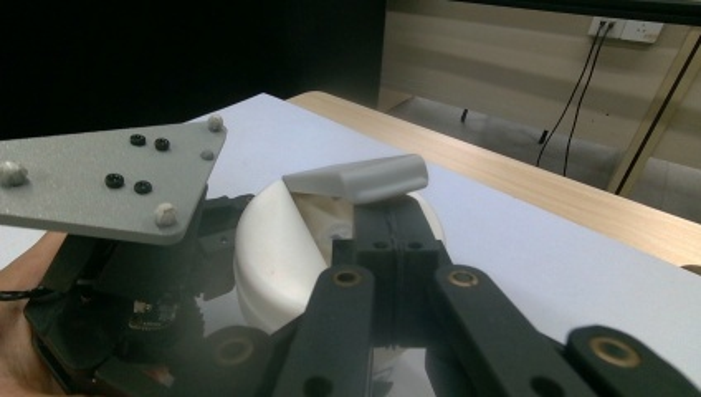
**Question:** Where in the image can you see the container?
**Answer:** (268, 248)

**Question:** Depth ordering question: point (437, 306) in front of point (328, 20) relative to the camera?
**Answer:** yes

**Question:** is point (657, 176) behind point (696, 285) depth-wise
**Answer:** yes

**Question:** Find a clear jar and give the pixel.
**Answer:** I don't see the clear jar anywhere in the frame.

